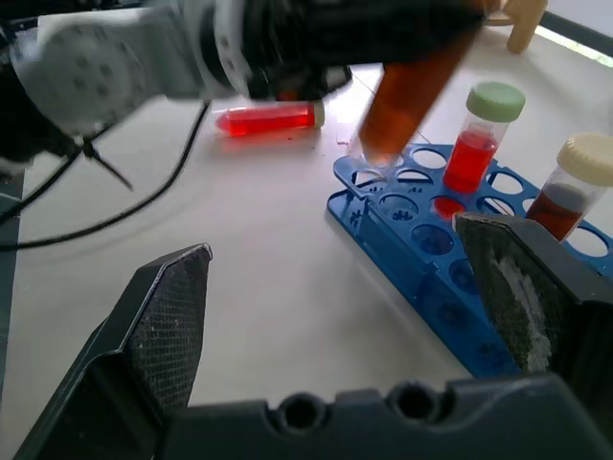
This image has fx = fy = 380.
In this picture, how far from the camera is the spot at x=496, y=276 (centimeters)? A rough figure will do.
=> 8 cm.
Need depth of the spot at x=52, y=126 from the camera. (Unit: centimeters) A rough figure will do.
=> 20 cm.
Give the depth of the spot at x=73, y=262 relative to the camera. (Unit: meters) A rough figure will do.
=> 0.27 m.
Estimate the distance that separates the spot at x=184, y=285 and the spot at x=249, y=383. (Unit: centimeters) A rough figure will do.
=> 16 cm.
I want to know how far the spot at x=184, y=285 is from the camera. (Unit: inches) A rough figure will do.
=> 3 in.
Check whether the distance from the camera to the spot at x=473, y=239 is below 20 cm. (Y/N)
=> Y.
